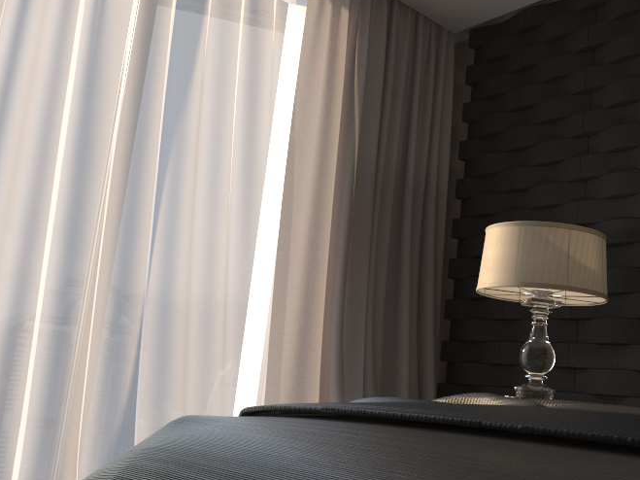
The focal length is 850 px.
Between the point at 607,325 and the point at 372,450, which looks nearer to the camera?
the point at 372,450

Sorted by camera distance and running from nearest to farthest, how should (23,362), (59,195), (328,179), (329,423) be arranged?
(329,423) < (23,362) < (59,195) < (328,179)

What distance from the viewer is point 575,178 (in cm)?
353

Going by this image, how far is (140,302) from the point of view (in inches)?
123

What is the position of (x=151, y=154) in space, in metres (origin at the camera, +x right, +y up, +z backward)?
(-0.60, 0.31, -3.19)

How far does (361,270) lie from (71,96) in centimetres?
143

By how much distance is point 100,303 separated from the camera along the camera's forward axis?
10.3 ft

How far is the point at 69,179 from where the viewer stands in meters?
3.08

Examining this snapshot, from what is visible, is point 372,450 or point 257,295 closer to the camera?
point 372,450

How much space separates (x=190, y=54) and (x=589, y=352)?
1944mm

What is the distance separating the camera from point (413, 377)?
3934 millimetres

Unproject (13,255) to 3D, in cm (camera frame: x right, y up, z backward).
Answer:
(-97, -5, -290)

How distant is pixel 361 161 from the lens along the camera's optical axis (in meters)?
3.91

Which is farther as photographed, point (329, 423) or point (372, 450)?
point (329, 423)

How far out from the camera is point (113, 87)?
122 inches

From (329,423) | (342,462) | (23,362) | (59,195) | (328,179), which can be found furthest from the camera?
(328,179)

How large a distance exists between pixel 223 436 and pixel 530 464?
59 centimetres

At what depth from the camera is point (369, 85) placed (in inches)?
156

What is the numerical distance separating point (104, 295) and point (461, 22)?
88.7 inches

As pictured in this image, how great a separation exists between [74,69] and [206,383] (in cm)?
123

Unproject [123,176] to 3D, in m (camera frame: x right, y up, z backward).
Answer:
(-0.70, 0.23, -3.21)

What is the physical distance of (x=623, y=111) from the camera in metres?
3.41

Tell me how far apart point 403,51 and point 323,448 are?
10.8 feet
